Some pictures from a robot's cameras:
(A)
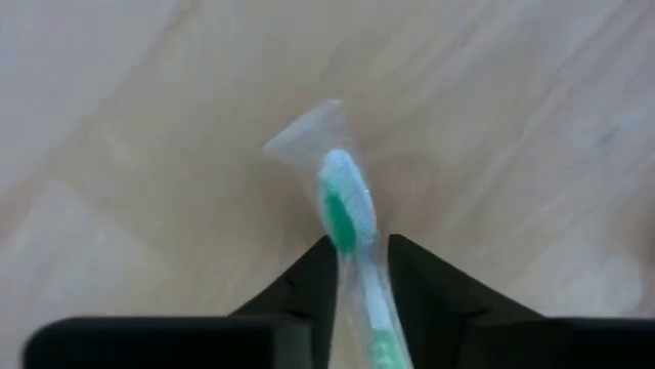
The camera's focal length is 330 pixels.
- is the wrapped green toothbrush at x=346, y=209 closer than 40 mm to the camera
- no
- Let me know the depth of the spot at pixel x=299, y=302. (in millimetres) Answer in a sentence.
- Looking through the camera, the spot at pixel x=299, y=302 is about 63 mm away.
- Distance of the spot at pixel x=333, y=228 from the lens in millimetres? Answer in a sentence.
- Along the camera's viewing axis, the spot at pixel x=333, y=228 is 107 mm out.
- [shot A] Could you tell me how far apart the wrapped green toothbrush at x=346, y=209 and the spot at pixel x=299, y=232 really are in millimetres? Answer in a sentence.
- Between the wrapped green toothbrush at x=346, y=209 and the spot at pixel x=299, y=232, the distance is 19 mm.
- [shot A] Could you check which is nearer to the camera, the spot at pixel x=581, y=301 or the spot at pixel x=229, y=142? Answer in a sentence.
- The spot at pixel x=581, y=301 and the spot at pixel x=229, y=142 differ in depth, and the closer of them is the spot at pixel x=229, y=142.
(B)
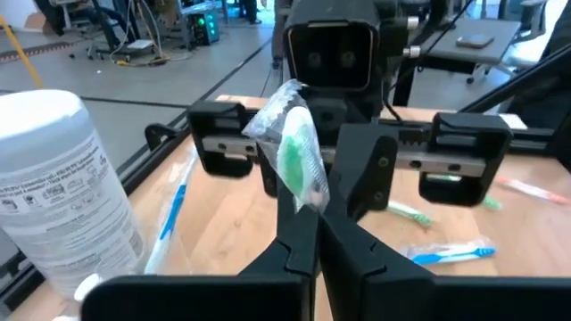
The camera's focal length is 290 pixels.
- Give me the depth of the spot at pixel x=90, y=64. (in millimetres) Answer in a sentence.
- The distance from the camera to the spot at pixel x=90, y=64 is 3985 mm.
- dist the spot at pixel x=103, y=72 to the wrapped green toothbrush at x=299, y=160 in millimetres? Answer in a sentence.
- The Euclidean distance from the spot at pixel x=103, y=72 to the wrapped green toothbrush at x=299, y=160 measures 4449 mm.
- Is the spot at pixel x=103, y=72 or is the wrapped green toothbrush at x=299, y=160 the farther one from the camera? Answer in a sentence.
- Of the spot at pixel x=103, y=72 and the wrapped green toothbrush at x=299, y=160, the one sitting further away is the spot at pixel x=103, y=72.
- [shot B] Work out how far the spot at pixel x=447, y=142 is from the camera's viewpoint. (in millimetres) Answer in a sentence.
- The picture puts the spot at pixel x=447, y=142 at a depth of 159 mm.
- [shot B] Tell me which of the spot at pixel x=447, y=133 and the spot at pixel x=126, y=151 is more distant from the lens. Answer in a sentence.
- From the camera's viewpoint, the farther of the spot at pixel x=447, y=133 and the spot at pixel x=126, y=151 is the spot at pixel x=126, y=151.
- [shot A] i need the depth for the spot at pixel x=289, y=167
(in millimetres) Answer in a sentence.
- The distance between the camera and the spot at pixel x=289, y=167 comes out to 107 mm.
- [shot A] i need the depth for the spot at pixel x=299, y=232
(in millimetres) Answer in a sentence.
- The picture puts the spot at pixel x=299, y=232 at a depth of 112 mm.
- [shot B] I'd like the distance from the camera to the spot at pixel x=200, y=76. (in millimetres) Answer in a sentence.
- The z-distance from the camera to the spot at pixel x=200, y=76 is 3452 mm.
